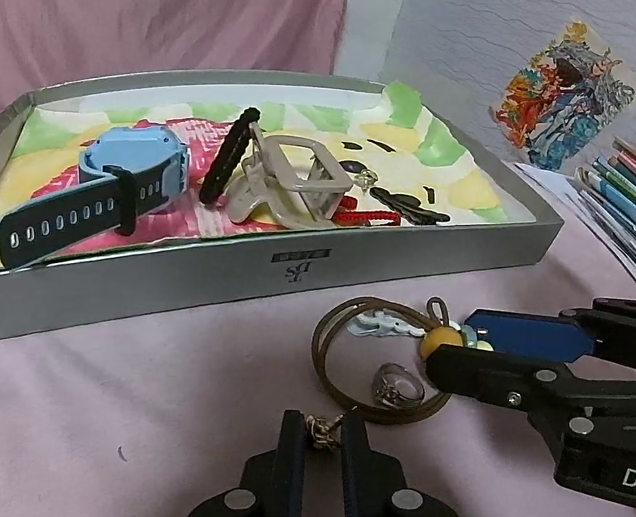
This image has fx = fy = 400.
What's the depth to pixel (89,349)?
About 12.7 cm

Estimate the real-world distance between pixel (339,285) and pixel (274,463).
About 9.8 cm

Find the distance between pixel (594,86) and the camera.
About 63.1 cm

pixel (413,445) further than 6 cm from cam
Yep

